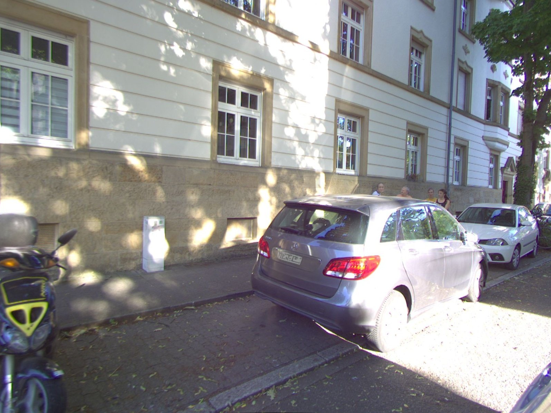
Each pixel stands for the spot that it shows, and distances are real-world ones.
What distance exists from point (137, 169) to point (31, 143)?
1.53 m

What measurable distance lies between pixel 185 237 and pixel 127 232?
42.5 inches

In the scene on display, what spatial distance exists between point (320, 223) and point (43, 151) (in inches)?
168

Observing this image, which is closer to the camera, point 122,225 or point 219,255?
point 122,225

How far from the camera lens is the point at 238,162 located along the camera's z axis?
7583 millimetres

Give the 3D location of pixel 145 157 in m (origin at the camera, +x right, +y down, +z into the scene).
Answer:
(-2.30, -0.83, 6.04)

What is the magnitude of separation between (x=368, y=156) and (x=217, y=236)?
18.4 ft

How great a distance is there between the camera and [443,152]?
13.6 meters

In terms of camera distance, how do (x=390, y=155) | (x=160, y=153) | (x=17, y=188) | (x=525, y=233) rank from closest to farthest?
(x=17, y=188) < (x=160, y=153) < (x=525, y=233) < (x=390, y=155)

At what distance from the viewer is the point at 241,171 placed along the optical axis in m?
7.35

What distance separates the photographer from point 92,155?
18.1 feet

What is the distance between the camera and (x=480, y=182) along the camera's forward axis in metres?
16.2

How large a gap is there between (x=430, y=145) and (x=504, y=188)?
8.46m

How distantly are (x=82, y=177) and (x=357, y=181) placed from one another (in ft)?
23.4

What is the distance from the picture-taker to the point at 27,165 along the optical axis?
4958mm

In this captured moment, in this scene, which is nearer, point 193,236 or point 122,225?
point 122,225

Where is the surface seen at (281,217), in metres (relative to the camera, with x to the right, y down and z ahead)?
(0.07, 0.13, 4.08)

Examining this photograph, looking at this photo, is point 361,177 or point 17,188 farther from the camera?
point 361,177

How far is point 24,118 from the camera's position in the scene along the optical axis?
16.9 feet

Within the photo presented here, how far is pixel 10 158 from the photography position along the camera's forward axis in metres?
4.83

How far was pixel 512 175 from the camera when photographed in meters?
19.2

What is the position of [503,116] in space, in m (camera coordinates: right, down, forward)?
(11.90, -4.49, 17.69)

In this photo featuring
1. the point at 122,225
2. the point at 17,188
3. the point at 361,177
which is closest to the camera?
the point at 17,188
